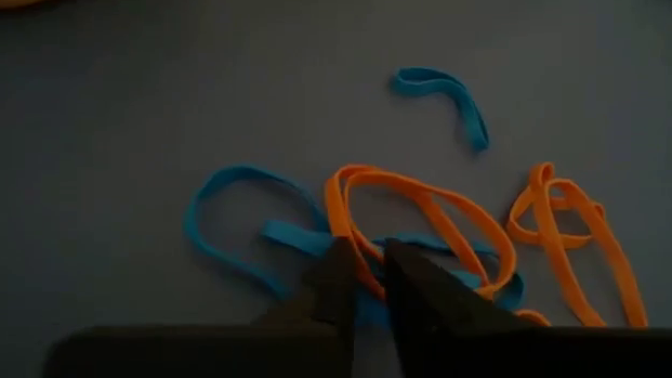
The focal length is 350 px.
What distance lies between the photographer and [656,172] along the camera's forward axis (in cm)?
20.5

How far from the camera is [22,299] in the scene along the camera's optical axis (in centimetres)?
9.2

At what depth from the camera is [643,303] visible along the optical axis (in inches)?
6.02

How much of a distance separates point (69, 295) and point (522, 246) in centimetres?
16.3

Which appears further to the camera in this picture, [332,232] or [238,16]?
[238,16]

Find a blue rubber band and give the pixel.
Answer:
[234, 218]

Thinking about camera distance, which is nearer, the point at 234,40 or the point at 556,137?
the point at 234,40

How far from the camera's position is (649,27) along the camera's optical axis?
1.024 feet

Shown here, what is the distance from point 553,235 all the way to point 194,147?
14.5cm

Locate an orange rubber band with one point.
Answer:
[417,218]

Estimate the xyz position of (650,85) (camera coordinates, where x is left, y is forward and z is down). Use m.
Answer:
(-0.236, 0.259, -0.078)

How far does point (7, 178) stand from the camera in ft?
0.347

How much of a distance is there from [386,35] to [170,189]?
0.468 feet

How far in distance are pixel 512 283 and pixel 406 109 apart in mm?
90

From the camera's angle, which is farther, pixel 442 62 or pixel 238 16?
pixel 442 62

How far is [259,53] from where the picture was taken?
0.528 feet

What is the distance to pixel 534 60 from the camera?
22.8 cm

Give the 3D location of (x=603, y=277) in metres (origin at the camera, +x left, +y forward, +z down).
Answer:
(-0.120, 0.154, 0.040)

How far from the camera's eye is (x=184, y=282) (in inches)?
4.15
